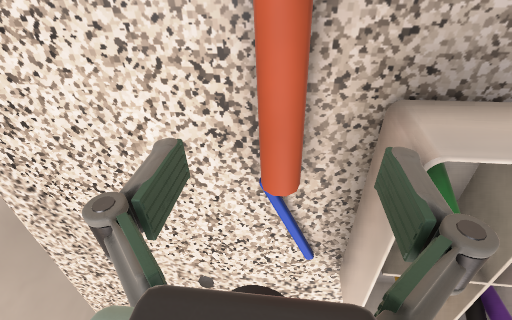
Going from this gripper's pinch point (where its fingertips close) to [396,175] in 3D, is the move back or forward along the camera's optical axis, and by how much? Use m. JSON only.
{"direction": "back", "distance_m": 0.026}

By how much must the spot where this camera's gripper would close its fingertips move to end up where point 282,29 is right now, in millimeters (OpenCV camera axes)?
(2, -68, 3)

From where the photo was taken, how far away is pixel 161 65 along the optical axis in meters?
0.19

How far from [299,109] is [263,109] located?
0.075 ft

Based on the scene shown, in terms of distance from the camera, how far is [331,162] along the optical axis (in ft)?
0.73

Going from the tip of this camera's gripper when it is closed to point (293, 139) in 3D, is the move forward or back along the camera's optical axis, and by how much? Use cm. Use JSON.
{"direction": "forward", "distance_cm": 4.5}

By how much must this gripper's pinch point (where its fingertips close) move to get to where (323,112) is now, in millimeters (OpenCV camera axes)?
(37, -36, 60)

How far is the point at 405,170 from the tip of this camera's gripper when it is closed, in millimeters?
56

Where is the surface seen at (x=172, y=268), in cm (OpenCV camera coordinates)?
(-10.9, 14.2, 35.2)

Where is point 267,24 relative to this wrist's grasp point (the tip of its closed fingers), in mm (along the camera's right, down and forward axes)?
(-6, -71, 4)

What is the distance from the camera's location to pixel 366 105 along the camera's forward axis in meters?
0.19

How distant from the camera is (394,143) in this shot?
16.8 cm

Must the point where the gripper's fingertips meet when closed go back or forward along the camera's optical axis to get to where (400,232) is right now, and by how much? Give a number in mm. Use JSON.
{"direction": "back", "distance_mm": 30}

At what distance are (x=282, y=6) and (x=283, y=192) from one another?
0.411 ft

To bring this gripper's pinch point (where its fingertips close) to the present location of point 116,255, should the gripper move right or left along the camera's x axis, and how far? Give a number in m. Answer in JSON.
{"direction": "left", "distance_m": 0.058}

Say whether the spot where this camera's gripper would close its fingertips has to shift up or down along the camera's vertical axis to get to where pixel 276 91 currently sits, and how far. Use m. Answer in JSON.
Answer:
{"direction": "up", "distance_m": 0.041}

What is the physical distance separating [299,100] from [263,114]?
0.03m

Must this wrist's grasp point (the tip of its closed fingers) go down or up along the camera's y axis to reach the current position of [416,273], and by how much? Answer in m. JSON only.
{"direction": "down", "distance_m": 0.030}

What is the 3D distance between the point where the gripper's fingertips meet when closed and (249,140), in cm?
8.6

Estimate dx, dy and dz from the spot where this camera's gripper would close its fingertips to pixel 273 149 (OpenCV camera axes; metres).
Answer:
(0.000, -0.008, 0.048)
